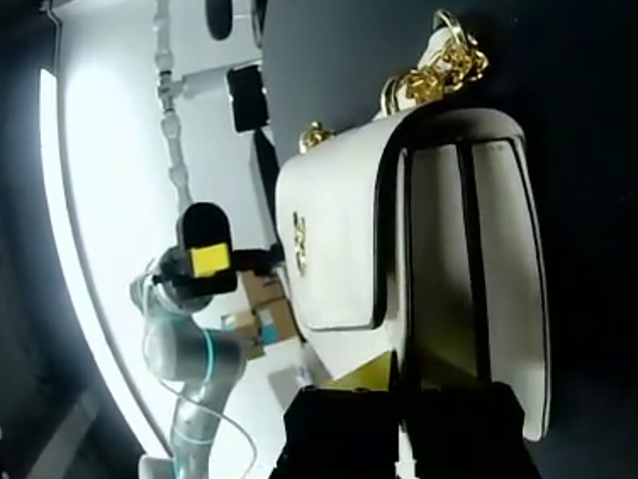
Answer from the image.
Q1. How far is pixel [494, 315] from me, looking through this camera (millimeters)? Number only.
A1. 107

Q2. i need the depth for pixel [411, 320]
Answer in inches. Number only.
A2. 4.2

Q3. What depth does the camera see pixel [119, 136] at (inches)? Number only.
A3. 105.1

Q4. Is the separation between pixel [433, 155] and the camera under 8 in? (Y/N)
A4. Y

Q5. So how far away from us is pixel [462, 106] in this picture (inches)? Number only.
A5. 3.8

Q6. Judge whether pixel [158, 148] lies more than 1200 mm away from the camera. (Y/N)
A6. Y

